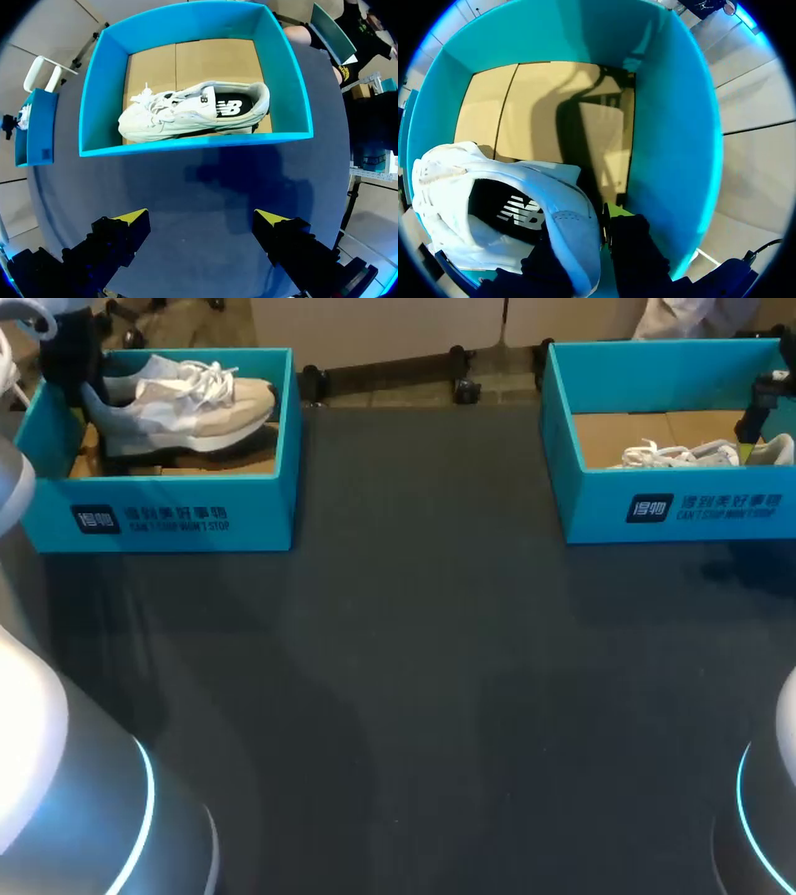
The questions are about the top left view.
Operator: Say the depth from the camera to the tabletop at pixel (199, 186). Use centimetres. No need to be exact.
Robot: 31 centimetres
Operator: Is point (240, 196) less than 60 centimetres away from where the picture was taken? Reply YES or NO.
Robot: YES
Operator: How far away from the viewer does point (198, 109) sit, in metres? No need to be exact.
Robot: 0.20 metres
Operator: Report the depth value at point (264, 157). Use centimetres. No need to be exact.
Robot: 30 centimetres
